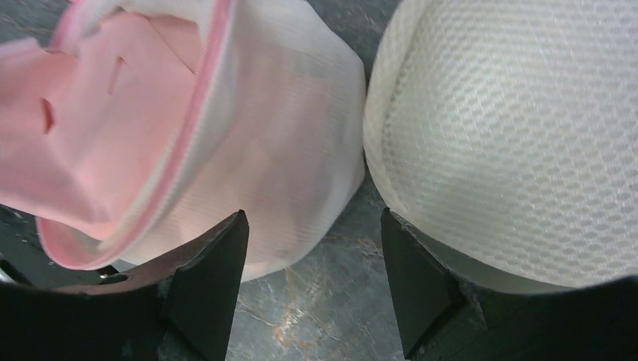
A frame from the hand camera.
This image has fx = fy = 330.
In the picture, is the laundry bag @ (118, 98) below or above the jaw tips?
above

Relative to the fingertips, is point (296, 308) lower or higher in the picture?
lower

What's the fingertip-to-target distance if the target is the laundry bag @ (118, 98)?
10.7cm

